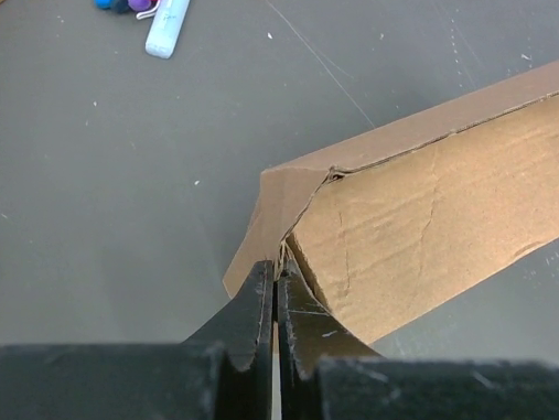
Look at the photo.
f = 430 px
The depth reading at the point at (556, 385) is 3 centimeters.
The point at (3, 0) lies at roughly 36 centimeters from the camera.
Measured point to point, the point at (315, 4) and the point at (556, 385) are 44 centimeters apart.
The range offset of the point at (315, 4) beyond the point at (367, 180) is 26 centimeters.
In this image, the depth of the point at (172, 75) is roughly 37 centimeters.
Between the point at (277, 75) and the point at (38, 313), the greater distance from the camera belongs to the point at (277, 75).
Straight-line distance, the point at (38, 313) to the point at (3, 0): 26 centimeters.
